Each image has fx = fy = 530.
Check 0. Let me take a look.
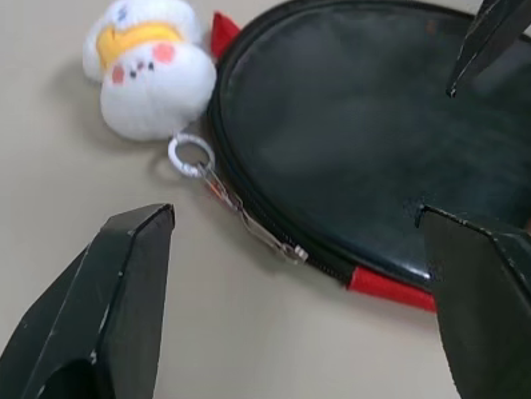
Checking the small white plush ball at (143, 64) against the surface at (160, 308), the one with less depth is the surface at (160, 308).
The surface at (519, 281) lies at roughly 7.1 cm from the camera.
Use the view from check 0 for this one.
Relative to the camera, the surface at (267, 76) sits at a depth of 23.2 cm.
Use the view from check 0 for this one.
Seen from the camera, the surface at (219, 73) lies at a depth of 22.7 cm.
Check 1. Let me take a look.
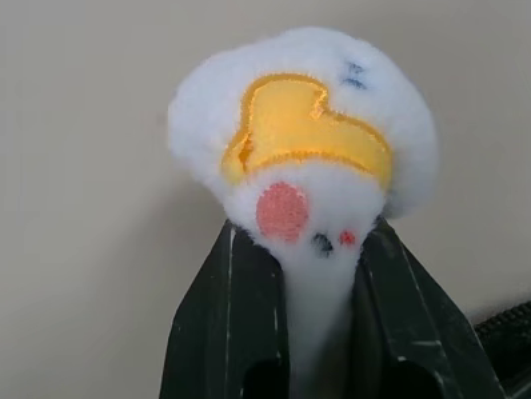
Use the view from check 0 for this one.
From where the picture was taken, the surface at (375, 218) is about 20.2 cm away.
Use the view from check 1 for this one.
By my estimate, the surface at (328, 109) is 7.6 cm from the camera.
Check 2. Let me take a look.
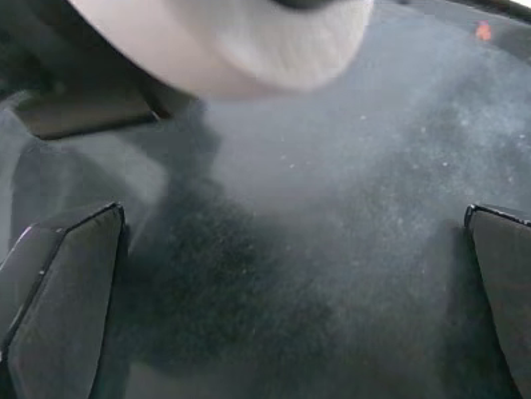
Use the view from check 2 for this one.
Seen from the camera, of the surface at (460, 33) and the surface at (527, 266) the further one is the surface at (460, 33).
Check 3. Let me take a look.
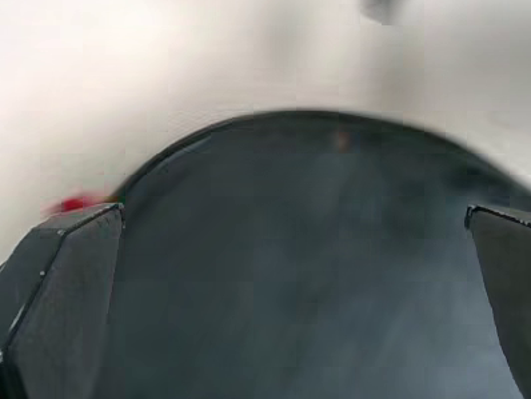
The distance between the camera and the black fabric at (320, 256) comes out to 19.9 cm.
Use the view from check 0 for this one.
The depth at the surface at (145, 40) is 19.9 cm.
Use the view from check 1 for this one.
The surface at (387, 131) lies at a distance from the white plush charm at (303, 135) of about 1.4 cm.
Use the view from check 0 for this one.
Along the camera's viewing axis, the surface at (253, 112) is 22.2 cm out.
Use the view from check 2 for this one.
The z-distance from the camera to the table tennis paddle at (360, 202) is 11.2 cm.
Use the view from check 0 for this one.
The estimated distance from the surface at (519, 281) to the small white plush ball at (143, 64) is 15.9 cm.
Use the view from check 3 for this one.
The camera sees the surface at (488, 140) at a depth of 24.8 cm.
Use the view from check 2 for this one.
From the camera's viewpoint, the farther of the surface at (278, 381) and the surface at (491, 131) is the surface at (491, 131).
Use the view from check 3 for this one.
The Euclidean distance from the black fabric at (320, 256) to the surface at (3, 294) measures 14.5 cm.
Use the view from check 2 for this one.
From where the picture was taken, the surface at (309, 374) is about 9.4 cm away.
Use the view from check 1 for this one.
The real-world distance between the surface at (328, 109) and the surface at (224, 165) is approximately 1.7 cm.
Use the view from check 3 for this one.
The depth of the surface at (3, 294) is 6.5 cm.
